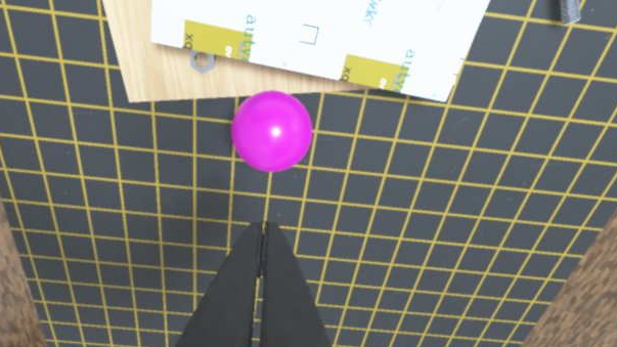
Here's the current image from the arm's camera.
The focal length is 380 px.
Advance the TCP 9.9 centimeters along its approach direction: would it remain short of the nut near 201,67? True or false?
True

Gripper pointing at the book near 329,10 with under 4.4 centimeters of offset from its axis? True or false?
False

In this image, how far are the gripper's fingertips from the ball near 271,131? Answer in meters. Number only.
0.114

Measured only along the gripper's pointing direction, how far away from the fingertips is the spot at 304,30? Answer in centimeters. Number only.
14.1

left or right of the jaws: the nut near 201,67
left

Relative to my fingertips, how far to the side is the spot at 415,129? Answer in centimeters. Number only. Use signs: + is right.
13.2

